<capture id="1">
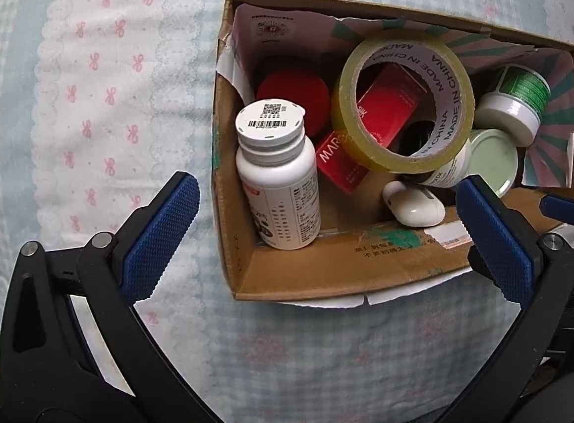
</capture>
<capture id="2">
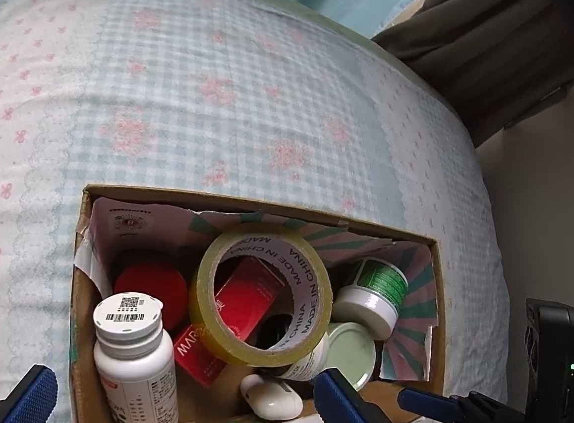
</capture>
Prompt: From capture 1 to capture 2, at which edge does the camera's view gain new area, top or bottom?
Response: top

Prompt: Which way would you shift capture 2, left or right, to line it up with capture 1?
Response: right

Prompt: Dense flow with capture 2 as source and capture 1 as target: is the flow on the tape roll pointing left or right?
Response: right

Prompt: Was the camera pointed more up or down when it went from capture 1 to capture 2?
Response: up

